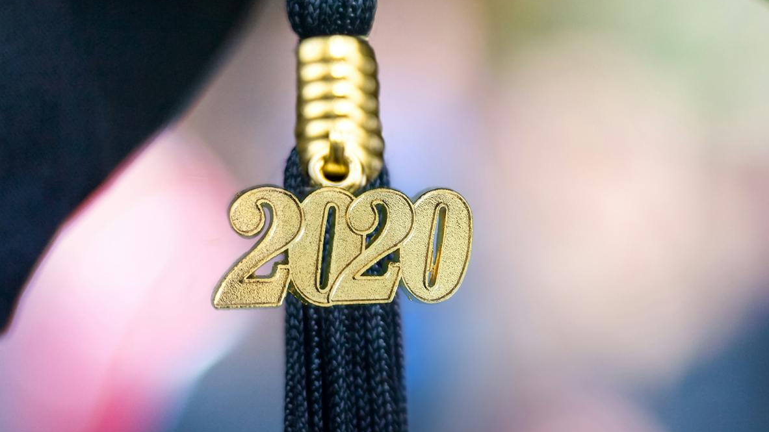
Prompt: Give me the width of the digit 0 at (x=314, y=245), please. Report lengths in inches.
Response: 0.3 inches

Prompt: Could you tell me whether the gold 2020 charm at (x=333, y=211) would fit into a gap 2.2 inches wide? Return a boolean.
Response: true

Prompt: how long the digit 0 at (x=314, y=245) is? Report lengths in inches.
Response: 0.6 inches

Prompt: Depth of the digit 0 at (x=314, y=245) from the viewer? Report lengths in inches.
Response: 5.3 inches

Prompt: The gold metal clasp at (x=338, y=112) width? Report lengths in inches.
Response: 0.4 inches

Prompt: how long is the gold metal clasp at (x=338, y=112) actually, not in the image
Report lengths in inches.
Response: 0.8 inches

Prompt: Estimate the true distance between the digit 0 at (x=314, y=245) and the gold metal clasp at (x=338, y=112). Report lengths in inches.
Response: 0.7 inches

